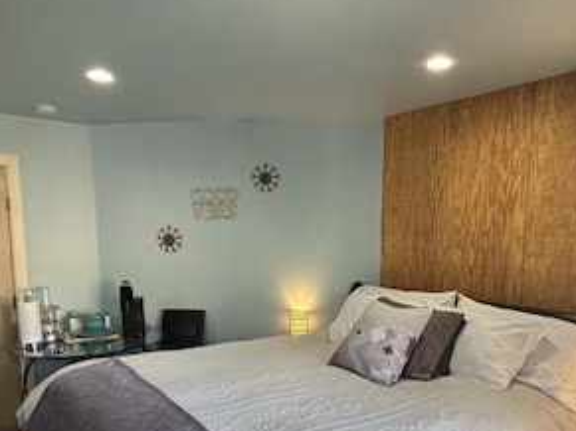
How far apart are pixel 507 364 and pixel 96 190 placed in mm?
3352

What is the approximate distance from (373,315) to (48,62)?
207 cm

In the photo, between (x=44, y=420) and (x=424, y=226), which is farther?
(x=424, y=226)

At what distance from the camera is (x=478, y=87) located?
2917 millimetres

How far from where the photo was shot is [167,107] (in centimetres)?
361

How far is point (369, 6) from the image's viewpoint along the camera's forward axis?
1955 millimetres

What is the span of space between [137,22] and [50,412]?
1722mm

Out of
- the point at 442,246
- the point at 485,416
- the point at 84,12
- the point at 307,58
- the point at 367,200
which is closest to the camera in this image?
the point at 485,416

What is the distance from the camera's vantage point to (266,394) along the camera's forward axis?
6.71 ft

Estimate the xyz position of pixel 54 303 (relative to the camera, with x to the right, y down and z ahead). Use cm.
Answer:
(-179, 73, 389)

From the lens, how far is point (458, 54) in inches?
94.4

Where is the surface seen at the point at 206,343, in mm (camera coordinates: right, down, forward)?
(-641, 1074, 3894)

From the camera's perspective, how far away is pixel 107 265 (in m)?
4.09

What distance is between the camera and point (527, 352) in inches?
81.2

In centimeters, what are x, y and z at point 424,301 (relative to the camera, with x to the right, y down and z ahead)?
(84, 54, 281)

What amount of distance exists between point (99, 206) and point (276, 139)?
4.96 ft

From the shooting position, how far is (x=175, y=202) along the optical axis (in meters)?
4.06

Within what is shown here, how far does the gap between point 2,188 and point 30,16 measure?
2018mm

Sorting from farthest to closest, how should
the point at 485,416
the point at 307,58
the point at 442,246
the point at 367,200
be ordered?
the point at 367,200, the point at 442,246, the point at 307,58, the point at 485,416

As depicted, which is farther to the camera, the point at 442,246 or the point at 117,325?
the point at 117,325

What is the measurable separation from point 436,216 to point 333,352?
128 cm

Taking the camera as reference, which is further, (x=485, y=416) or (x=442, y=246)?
(x=442, y=246)

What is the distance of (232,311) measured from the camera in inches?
157
